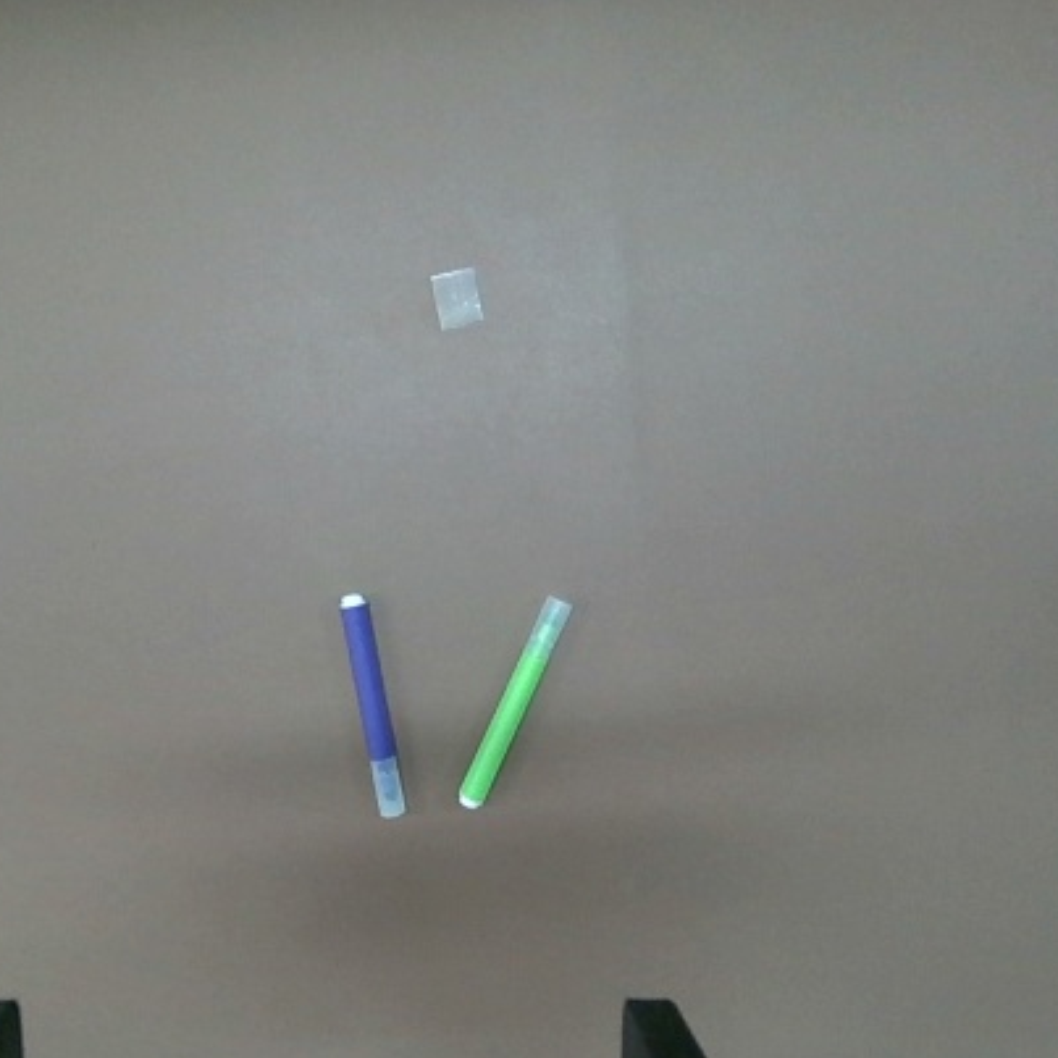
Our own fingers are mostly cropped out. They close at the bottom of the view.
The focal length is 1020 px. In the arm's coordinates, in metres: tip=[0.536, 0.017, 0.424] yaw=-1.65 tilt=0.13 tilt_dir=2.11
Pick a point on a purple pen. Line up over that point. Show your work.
Purple pen: pixel (355, 607)
Going straight down, the gripper lands at: (450, 624)
Error right in the image ≈ -0.053 m
Error up in the image ≈ 0.011 m
Image right, in the arm's axes = (cos(yaw), sin(yaw)) = (cos(-1.65), sin(-1.65)) = (-0.079, -0.997)
Image up, in the arm's axes = (-sin(yaw), cos(yaw)) = (0.997, -0.079)
Move = error right · image right + error up · image up = -0.053 · (-0.079, -0.997) + 0.011 · (0.997, -0.079) = (0.015, 0.052) m
Target = tip + move = (0.536, 0.017) + (0.015, 0.052) = (0.551, 0.069) m
Distance to move = √(0.015² + 0.052²) = 0.054 m
Lined up to begin with (within 0.02 m)? 0.054 ≥ 0.02, so no
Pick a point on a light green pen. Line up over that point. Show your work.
Light green pen: pixel (518, 694)
Going straight down, the gripper lands at: (450, 624)
Error right in the image ≈ 0.038 m
Error up in the image ≈ -0.039 m
Image right, in the arm's axes = (cos(yaw), sin(yaw)) = (cos(-1.65), sin(-1.65)) = (-0.079, -0.997)
Image up, in the arm's axes = (-sin(yaw), cos(yaw)) = (0.997, -0.079)
Move = error right · image right + error up · image up = 0.038 · (-0.079, -0.997) + (-0.039) · (0.997, -0.079) = (-0.042, -0.035) m
Target = tip + move = (0.536, 0.017) + (-0.042, -0.035) = (0.494, -0.018) m
Distance to move = √((-0.042)² + (-0.035)²) = 0.055 m
Lined up to begin with (within 0.02 m)? 0.055 ≥ 0.02, so no
